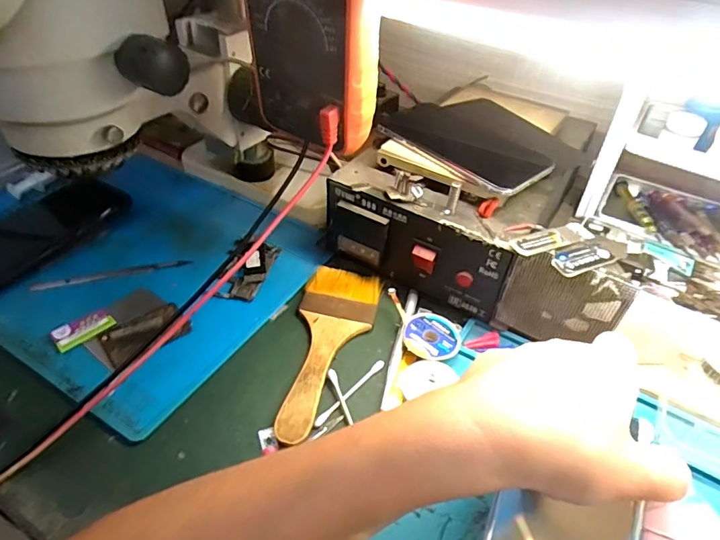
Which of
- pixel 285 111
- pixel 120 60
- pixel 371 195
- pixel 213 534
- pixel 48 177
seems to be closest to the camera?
pixel 213 534

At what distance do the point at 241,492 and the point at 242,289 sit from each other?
23.5 centimetres

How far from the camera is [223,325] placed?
1.256ft

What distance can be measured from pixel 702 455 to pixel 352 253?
0.284m

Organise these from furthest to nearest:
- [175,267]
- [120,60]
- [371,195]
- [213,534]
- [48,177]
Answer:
[48,177] → [175,267] → [371,195] → [120,60] → [213,534]

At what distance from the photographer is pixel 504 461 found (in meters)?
0.180

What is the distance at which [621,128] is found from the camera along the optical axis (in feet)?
1.485

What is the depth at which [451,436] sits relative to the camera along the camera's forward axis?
18.1 centimetres

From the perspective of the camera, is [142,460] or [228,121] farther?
[228,121]

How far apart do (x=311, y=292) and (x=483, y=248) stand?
0.149 metres

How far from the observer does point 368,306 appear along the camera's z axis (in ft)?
1.318

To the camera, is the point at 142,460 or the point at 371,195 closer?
the point at 142,460

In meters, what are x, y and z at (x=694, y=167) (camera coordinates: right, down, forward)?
(0.307, -0.094, 0.439)

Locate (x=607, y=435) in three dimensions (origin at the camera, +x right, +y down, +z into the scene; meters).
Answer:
(0.105, 0.070, 0.204)

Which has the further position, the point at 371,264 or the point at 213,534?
the point at 371,264

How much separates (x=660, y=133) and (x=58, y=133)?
52.5 cm

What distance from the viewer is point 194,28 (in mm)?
408

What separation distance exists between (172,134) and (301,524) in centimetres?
55.2

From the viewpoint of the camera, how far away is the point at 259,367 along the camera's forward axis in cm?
35.6

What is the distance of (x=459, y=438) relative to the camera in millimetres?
179

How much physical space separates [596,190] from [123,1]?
1.442ft

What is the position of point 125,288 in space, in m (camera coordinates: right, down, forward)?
(-0.198, 0.016, 0.403)

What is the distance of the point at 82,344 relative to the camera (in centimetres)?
35.7
